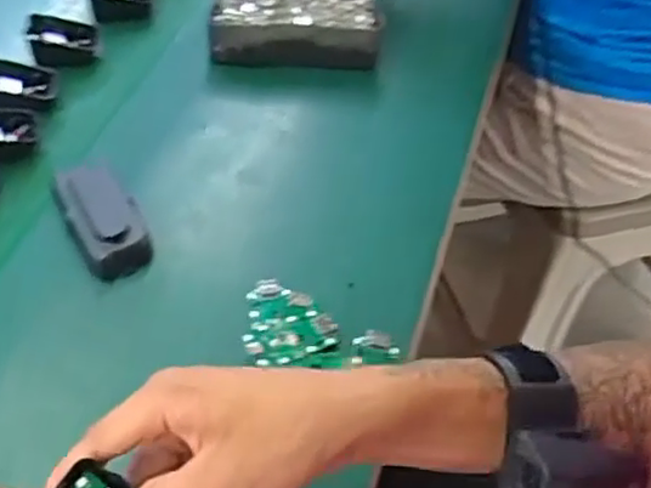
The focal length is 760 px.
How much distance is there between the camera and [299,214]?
2.218ft

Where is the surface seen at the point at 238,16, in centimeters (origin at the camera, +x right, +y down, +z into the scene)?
(-8.6, -22.4, 73.7)

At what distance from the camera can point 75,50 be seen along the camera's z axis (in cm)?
70.5

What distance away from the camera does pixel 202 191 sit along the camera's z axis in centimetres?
61.1

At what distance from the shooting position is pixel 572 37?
83.3cm

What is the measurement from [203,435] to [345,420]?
0.205ft

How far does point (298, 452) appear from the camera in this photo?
1.069 ft

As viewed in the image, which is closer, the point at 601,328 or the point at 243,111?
the point at 243,111

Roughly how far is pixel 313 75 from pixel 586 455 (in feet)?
1.494

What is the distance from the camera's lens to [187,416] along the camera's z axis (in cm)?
33.4

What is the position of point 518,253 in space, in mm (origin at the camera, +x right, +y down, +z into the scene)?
(270, 12, 1138)

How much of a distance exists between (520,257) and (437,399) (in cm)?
81.7

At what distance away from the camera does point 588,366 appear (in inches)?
15.83

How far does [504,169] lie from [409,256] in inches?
9.02

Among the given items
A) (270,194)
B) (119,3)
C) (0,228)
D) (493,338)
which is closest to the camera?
(0,228)

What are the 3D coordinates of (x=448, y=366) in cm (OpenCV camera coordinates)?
(5.6, 5.7, 37.1)

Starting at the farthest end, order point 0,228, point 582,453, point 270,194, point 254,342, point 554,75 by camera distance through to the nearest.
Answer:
point 554,75 > point 270,194 > point 0,228 > point 254,342 > point 582,453

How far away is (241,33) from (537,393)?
1.452ft

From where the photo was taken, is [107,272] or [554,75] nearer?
[107,272]

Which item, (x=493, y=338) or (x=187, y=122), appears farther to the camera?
(x=493, y=338)

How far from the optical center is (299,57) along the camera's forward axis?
2.329 feet

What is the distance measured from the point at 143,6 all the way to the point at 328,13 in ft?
0.645

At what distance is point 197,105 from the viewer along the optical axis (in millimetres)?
676
